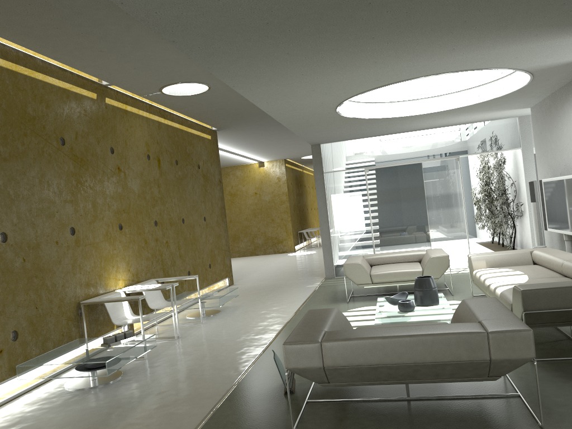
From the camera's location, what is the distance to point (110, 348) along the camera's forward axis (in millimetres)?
4685

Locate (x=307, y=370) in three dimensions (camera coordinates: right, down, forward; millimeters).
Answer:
(135, 974, 3102)

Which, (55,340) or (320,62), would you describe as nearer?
(320,62)

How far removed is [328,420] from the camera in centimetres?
325

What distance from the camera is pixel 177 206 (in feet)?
27.1

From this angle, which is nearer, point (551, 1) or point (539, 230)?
point (551, 1)

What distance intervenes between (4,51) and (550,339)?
5.76 m

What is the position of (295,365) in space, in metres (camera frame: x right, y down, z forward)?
(0.06, 0.94, 3.10)

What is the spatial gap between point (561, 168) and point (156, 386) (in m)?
6.28

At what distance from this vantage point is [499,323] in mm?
3007

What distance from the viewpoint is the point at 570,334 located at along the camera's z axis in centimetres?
452

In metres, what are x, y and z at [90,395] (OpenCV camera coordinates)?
(-1.69, 1.57, 4.29)

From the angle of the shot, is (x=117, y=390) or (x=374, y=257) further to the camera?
(x=374, y=257)

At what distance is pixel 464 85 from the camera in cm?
733

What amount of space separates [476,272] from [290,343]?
3778 millimetres

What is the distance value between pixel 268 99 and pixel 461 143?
5118 mm

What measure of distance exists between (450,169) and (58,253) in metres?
7.03

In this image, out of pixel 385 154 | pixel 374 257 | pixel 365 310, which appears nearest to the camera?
pixel 365 310

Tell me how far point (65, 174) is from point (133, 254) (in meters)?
1.63

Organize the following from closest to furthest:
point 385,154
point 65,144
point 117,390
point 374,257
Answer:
point 117,390
point 65,144
point 374,257
point 385,154

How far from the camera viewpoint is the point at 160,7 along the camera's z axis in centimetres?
298

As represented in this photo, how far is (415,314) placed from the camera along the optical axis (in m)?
5.10

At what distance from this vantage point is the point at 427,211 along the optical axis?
31.2ft
